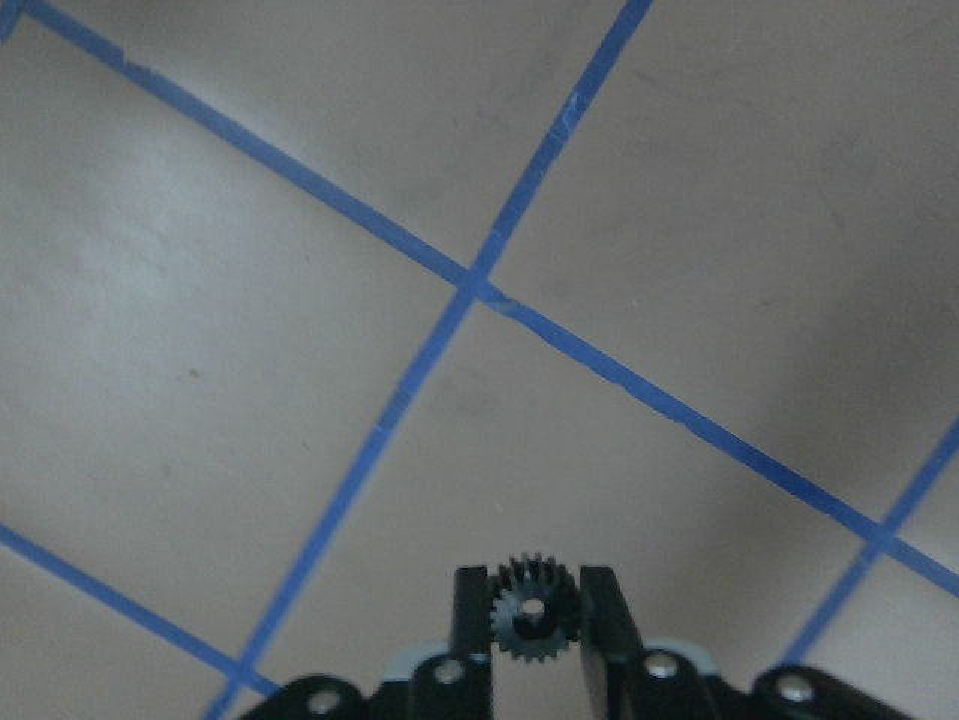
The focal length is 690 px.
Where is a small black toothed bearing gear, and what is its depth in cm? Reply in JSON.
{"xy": [534, 615], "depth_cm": 15.3}
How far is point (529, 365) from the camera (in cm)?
33.8
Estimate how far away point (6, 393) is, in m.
0.348
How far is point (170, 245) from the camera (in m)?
0.334
